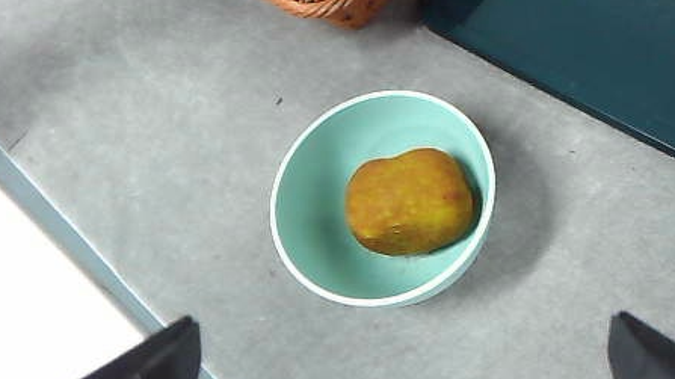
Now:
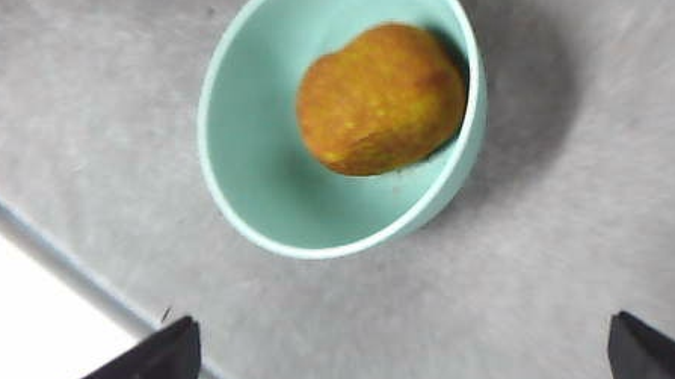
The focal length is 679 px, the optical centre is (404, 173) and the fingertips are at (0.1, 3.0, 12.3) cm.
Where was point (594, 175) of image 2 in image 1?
[552, 293]
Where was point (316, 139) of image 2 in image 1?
[358, 218]
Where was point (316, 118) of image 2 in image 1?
[362, 203]
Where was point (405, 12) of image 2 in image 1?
[442, 143]
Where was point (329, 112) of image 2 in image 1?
[375, 201]
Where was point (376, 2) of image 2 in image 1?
[421, 130]
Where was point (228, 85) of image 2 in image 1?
[298, 162]
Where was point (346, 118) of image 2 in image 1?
[386, 208]
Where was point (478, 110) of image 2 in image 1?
[487, 227]
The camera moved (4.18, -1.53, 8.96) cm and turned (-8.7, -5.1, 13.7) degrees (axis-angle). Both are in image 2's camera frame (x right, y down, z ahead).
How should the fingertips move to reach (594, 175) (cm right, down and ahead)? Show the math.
Match in image 1: (552, 293)
Lens distortion: small
Corrected for the turn = (552, 293) rotated by (8.7, 5.1, -13.7) degrees = (627, 145)
Disparity in x = 627 - 594 = 33 px
Pixels from centre = 627 - 404 = 223 px
Depth = (focal length * move right - pixels from centre * move ahead) / disparity = (679 * 4.18 - 223 * 8.96) / 33 = (2838.22 - 1998.08) / 33 = 840.14 / 33 = 25.5 cm
Right of the camera = (x - centre x) * depth / focal length = (594 - 404) * 25.5 / 679 = 7.1 cm
Down from the camera = (y - centre y) * depth / focal length = (175 - 173) * 25.5 / 679 = 0.1 cm
From the fingertips = (right, down, depth) - fingertips = (7.1, 0.1, 25.5) - (0.1, 3.0, 12.3) = (7.0, -2.9, 13.2) cm
Would closing now pinch that exact spot? no
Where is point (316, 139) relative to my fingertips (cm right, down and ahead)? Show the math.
Match in image 1: (358, 218)
Lens distortion: small
Corrected for the turn = (358, 218) rotated by (8.7, 5.1, -13.7) degrees = (418, 118)
Disparity in x = 418 - 316 = 102 px
Pixels from centre = 418 - 404 = 14 px
Depth = (focal length * move right - pixels from centre * move ahead) / disparity = (679 * 4.18 - 14 * 8.96) / 102 = (2838.22 - 125.44) / 102 = 2712.78 / 102 = 26.6 cm
Right of the camera = (x - centre x) * depth / focal length = (316 - 404) * 26.6 / 679 = -3.4 cm
Down from the camera = (y - centre y) * depth / focal length = (139 - 173) * 26.6 / 679 = -1.3 cm
From the fingertips = (right, down, depth) - fingertips = (-3.4, -1.3, 26.6) - (0.1, 3.0, 12.3) = (-3.5, -4.3, 14.3) cm
Would closing now pinch that exact spot? no
